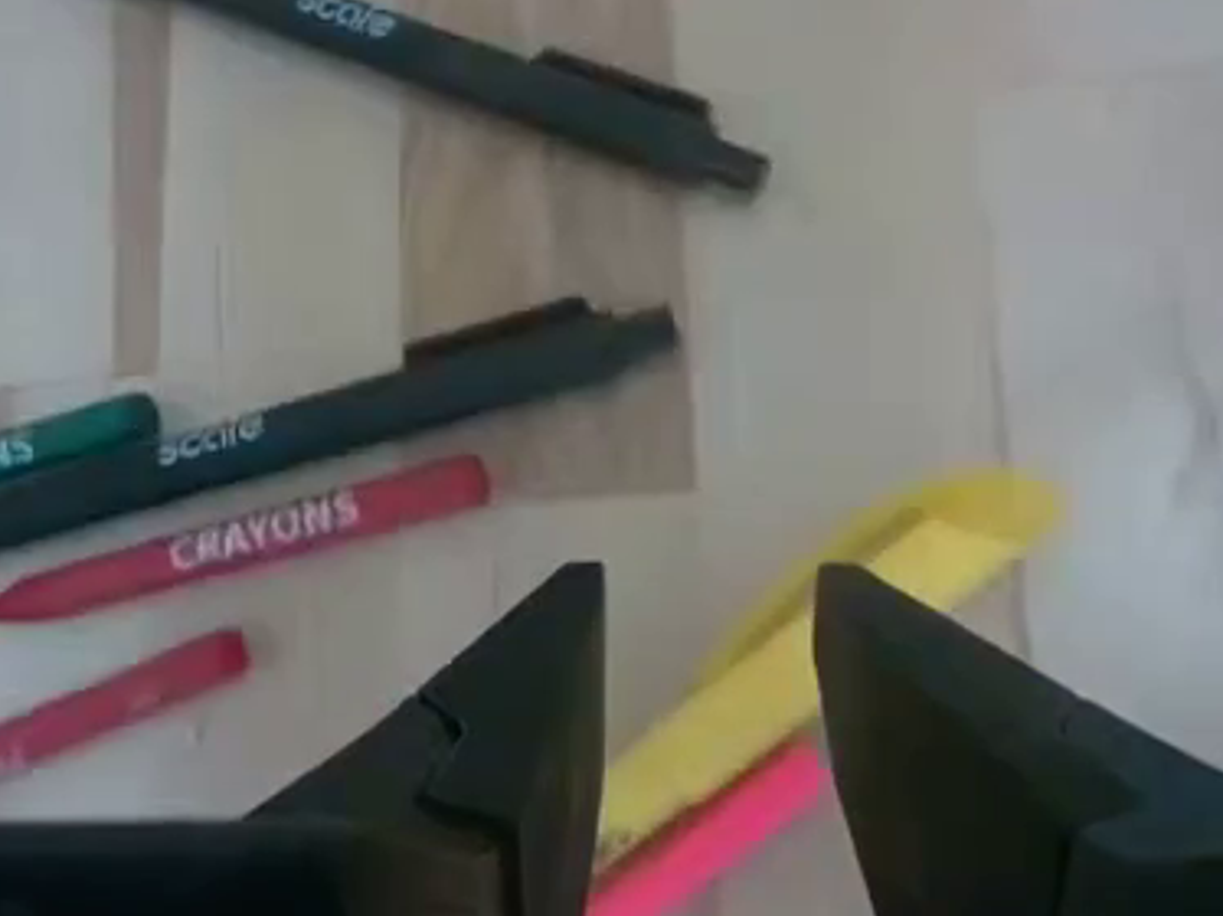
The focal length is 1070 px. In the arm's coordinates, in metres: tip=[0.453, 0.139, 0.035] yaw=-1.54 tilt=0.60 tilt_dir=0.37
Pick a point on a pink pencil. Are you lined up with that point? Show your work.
Pink pencil: pixel (668, 871)
Spot straight below the gripper: (753, 613)
Error right in the picture ≈ -0.012 m
Error up in the picture ≈ -0.034 m
Picture right, in the arm's axes = (cos(yaw), sin(yaw)) = (cos(-1.54), sin(-1.54)) = (0.031, -1.000)
Picture up, in the arm's axes = (-sin(yaw), cos(yaw)) = (1.000, 0.031)
Move = error right × picture right + error up × picture up = -0.012 × (0.031, -1.000) + (-0.034) × (1.000, 0.031) = (-0.034, 0.011) m
New position = tip + move = (0.453, 0.139) + (-0.034, 0.011) = (0.419, 0.150) m
Length of the move = √((-0.034)² + 0.011²) = 0.036 m
Lined up (within 0.02 m)? 0.036 ≥ 0.02, so no
